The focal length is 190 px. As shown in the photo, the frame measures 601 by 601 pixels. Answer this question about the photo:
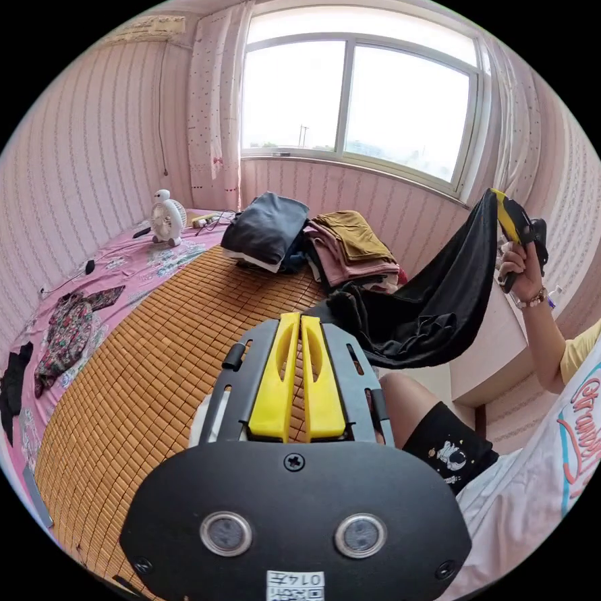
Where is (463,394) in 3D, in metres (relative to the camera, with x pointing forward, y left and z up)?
(0.896, -1.114, -0.616)

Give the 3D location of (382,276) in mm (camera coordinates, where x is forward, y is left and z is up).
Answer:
(653, -296, 89)

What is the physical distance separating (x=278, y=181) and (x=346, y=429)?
1839 millimetres

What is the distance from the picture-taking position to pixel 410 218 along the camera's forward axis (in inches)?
51.82

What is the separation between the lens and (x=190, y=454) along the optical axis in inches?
1.62

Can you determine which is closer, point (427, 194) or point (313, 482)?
point (313, 482)

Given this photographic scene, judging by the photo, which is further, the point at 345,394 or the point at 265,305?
the point at 265,305

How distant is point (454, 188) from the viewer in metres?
1.10

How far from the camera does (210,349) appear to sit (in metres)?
0.51

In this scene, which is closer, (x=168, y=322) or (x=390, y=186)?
(x=168, y=322)

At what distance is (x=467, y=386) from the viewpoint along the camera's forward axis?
89.4 cm

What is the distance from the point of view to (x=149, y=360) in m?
0.45

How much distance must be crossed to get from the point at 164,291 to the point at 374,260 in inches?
32.76

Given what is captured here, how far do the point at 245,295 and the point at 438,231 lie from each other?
1569 millimetres

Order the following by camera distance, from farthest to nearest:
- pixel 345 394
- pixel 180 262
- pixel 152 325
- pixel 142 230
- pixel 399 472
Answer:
pixel 142 230 → pixel 180 262 → pixel 152 325 → pixel 345 394 → pixel 399 472

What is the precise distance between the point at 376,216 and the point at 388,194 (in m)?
0.21

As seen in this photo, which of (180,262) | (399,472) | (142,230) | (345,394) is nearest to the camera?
(399,472)

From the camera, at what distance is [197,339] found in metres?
0.53

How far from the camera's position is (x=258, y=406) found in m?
0.07

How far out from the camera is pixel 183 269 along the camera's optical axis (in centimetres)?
78.2

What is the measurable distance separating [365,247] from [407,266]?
1218 mm

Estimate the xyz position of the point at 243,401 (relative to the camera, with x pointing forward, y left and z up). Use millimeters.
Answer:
(65, 22, -39)

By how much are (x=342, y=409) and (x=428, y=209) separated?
5.552 ft
